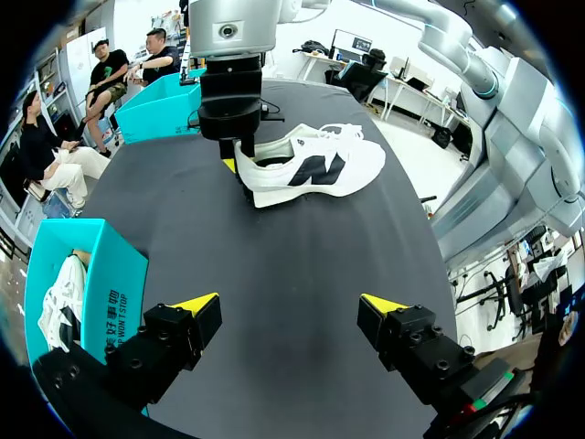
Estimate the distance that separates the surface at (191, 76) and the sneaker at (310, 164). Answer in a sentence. In the real scene, the surface at (191, 76) and the sneaker at (310, 164) are separated by 75.9 cm, point to point.
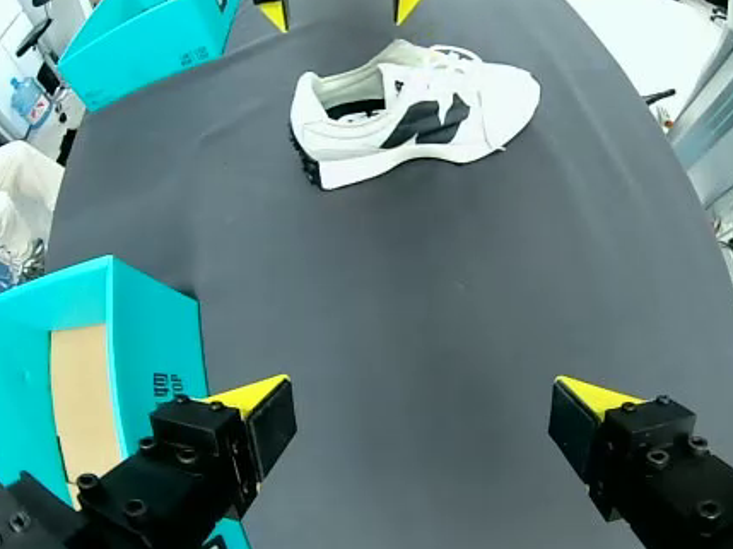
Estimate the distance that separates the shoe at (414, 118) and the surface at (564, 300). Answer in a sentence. In the real scene, the shoe at (414, 118) and the surface at (564, 300) are separated by 23.5 cm, point to point.
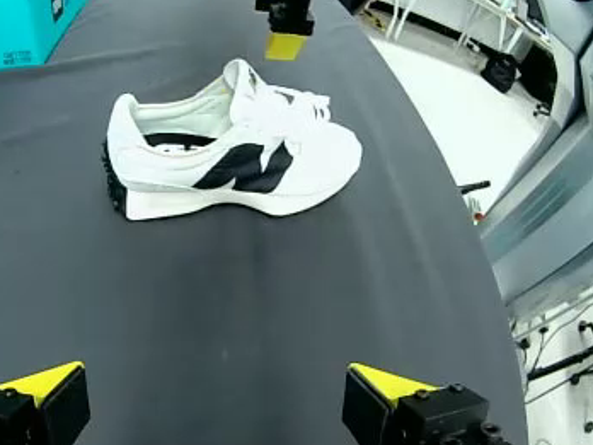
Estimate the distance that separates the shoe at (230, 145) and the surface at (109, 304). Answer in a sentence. In the real scene, the shoe at (230, 145) and the surface at (109, 304) are separated by 18.0 cm, point to point.
